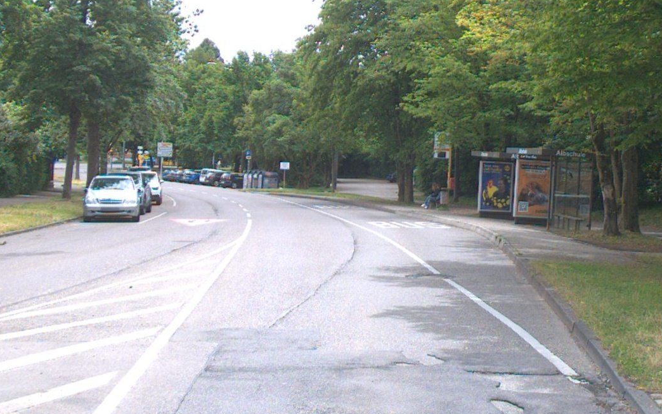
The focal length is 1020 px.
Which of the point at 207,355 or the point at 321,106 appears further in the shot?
the point at 321,106

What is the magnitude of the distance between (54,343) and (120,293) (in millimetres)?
4085

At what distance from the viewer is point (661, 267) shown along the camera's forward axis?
18.8 metres

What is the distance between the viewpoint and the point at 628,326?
9.42 meters

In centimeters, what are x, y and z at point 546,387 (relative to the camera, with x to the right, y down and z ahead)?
(163, 130, 767)

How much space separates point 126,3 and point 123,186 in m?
7.13

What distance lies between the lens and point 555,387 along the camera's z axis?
7.65 metres

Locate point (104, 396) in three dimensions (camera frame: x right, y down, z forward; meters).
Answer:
(-1.54, 1.24, 7.20)

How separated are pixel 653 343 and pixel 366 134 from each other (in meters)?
51.9

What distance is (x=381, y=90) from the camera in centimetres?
5569

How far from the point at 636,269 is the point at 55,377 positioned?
485 inches

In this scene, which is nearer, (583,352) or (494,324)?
(583,352)

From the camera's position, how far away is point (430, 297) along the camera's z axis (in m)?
13.4

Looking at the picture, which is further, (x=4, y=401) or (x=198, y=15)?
(x=198, y=15)

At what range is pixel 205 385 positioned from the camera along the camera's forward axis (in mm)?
7591

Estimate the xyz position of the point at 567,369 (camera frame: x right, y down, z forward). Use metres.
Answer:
(1.95, 1.28, 8.37)

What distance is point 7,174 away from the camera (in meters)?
47.2

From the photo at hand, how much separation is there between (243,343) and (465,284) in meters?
6.33

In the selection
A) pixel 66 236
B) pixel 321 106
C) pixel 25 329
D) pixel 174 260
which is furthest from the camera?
pixel 321 106

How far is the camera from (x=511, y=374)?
8203 millimetres

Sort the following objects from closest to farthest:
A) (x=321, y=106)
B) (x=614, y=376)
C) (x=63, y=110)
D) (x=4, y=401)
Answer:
(x=4, y=401) → (x=614, y=376) → (x=63, y=110) → (x=321, y=106)

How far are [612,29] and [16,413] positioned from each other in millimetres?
14295

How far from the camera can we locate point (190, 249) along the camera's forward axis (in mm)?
22052
